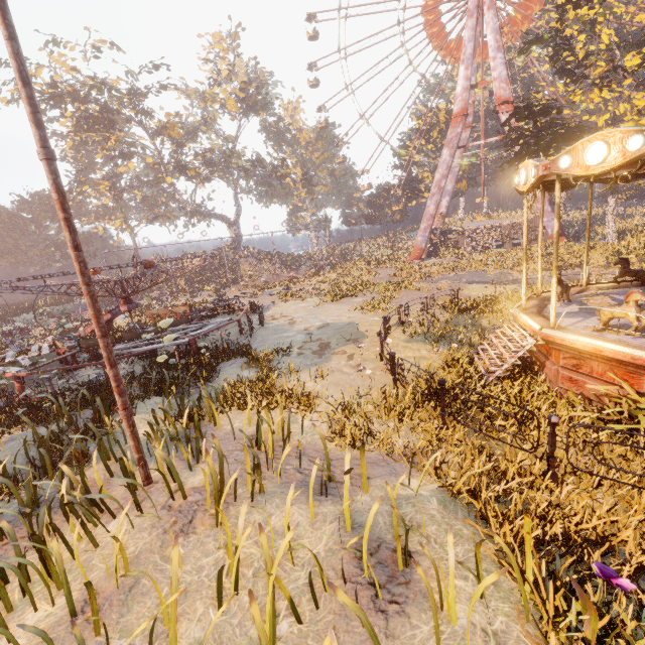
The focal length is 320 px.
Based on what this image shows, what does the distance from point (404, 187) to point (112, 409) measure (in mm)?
53051

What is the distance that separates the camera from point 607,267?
2244 centimetres

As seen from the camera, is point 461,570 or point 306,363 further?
point 306,363

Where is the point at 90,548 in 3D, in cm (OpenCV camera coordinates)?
(-321, 313, 446)

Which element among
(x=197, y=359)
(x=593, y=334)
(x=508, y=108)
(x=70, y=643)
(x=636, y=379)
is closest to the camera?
(x=70, y=643)

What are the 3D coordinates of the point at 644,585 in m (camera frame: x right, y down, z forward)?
(3.75, 3.06, 3.76)

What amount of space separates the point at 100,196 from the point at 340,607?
7187 centimetres

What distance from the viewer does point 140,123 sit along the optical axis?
34.5m

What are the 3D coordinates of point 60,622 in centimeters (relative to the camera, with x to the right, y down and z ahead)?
(-278, 318, 343)

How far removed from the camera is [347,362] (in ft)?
36.0

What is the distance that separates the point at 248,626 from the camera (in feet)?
10.8

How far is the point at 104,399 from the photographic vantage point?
8.30 metres

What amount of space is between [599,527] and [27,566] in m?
7.95

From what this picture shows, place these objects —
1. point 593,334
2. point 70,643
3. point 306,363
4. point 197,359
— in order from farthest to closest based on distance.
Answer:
1. point 197,359
2. point 306,363
3. point 593,334
4. point 70,643

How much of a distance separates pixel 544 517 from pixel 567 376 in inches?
164

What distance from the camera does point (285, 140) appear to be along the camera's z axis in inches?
2549

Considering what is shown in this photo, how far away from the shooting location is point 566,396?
7.46 m

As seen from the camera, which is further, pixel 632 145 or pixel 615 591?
pixel 632 145

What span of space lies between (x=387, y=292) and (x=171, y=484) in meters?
17.4

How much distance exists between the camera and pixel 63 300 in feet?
127

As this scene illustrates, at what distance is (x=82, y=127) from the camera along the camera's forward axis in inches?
1288

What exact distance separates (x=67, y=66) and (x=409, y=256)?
40.4 metres

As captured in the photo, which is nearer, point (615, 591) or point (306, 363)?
point (615, 591)
